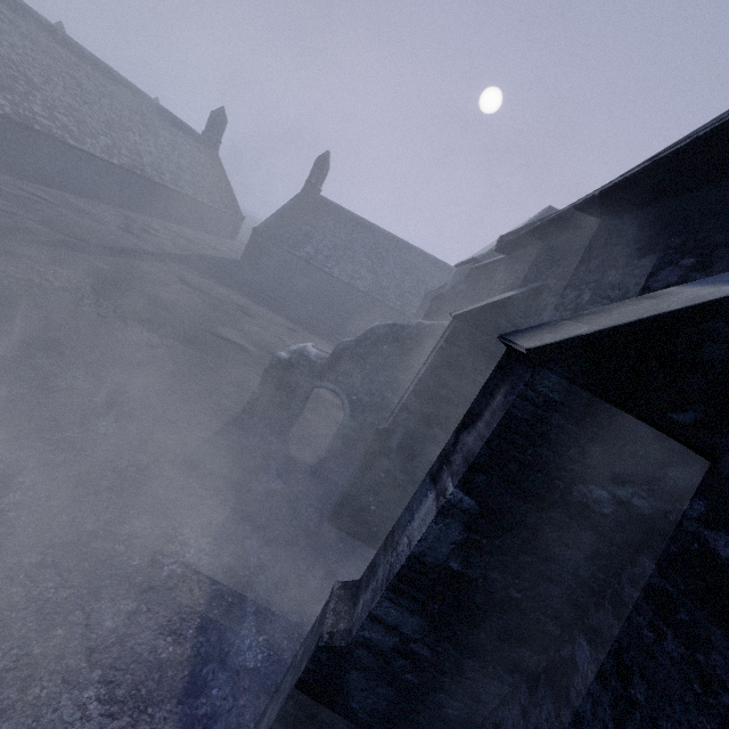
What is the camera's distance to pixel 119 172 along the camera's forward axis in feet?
88.3

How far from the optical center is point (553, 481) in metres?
2.13

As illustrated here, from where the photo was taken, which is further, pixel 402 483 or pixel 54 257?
pixel 54 257

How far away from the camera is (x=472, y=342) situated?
6.25m

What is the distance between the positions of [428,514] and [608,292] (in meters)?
3.23

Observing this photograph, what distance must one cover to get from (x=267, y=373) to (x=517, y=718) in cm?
843

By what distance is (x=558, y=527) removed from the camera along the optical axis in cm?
219

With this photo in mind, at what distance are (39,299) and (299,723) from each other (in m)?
11.7

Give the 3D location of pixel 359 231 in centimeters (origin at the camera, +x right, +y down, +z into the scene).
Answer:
(-52, -1344, 3691)

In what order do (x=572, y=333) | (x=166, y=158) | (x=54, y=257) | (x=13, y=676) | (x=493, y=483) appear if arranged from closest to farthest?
(x=572, y=333)
(x=493, y=483)
(x=13, y=676)
(x=54, y=257)
(x=166, y=158)

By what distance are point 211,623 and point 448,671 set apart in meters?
3.48

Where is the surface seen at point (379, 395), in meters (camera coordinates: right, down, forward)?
(0.43, 0.88, 10.20)

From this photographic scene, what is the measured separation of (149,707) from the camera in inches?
143

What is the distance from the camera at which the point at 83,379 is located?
25.2 ft

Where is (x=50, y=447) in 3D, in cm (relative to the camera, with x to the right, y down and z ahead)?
(-500, 132, 581)

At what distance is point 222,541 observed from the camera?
5781mm

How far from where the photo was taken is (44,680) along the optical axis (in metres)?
3.46

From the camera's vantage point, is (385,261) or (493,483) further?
(385,261)

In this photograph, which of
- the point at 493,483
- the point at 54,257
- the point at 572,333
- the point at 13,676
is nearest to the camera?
the point at 572,333

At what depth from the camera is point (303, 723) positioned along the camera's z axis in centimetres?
278

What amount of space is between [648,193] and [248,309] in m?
18.1

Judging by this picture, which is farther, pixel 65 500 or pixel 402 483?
pixel 402 483

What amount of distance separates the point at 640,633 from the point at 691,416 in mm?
1159
